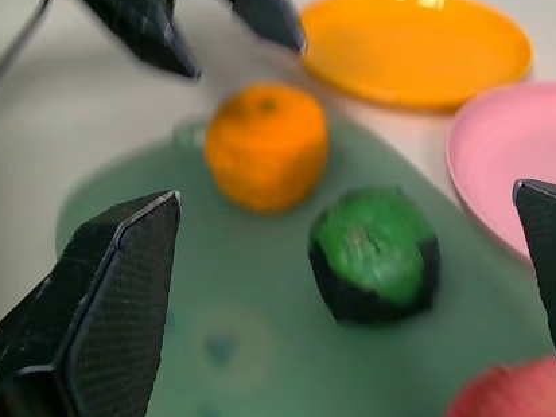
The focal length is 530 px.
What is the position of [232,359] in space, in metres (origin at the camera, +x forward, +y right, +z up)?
(0.239, -0.020, -0.066)

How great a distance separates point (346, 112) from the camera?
0.376 m

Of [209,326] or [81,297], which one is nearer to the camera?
[81,297]

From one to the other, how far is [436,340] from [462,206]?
0.087m

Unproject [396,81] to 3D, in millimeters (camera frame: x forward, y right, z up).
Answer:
(406, 93, 99)

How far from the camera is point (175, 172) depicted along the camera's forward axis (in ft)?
1.069

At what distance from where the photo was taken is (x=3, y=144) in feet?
1.152

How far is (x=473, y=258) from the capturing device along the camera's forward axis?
27.5cm

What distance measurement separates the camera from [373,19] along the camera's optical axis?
486mm

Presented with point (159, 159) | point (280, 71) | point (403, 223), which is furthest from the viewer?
point (280, 71)

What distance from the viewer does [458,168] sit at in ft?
1.054

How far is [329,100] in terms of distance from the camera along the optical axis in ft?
1.275

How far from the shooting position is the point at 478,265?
10.71 inches

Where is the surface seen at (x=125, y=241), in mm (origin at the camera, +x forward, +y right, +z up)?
(75, -21, -4)

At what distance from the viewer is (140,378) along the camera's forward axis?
0.078 metres

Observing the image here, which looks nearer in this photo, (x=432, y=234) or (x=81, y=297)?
(x=81, y=297)

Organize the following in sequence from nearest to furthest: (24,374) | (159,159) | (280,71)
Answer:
(24,374) → (159,159) → (280,71)

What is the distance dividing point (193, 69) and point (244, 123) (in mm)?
45

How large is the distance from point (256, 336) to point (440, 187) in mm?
147

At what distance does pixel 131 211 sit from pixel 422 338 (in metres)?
0.195

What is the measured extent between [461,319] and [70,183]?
23.2 cm

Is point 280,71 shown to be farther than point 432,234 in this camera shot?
Yes
